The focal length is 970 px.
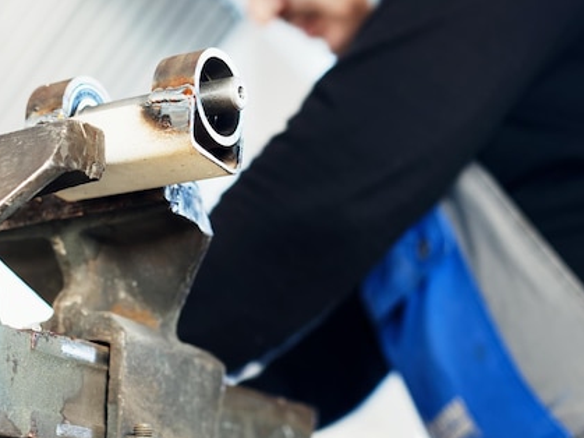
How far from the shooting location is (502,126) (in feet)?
3.40

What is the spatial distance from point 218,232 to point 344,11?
0.47m

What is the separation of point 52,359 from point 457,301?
1.92 feet

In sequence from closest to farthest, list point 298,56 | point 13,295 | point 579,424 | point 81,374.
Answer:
point 81,374, point 579,424, point 13,295, point 298,56

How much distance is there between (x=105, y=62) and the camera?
6.03ft

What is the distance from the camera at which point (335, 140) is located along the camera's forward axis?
37.1 inches

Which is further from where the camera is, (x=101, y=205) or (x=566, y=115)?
(x=566, y=115)

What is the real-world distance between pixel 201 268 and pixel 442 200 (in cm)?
30

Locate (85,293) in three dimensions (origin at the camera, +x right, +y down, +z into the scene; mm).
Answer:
(-132, 48, 618)

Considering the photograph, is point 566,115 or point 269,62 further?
point 269,62

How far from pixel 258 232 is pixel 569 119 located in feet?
1.17

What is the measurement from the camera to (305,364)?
50.0 inches

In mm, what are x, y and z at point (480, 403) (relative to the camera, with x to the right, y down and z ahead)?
(185, 182, 969)

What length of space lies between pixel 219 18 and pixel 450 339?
1.26 m

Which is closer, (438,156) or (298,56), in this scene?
(438,156)

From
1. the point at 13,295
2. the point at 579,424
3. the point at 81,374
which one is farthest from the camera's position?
the point at 13,295

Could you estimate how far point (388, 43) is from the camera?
3.21 feet

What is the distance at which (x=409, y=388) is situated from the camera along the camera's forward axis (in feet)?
3.53

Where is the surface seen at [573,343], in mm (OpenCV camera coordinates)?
(269, 119, 942)

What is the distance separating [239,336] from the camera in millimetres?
946

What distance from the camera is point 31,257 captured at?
649mm

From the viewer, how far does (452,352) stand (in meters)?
1.01

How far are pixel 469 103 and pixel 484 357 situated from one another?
254 millimetres
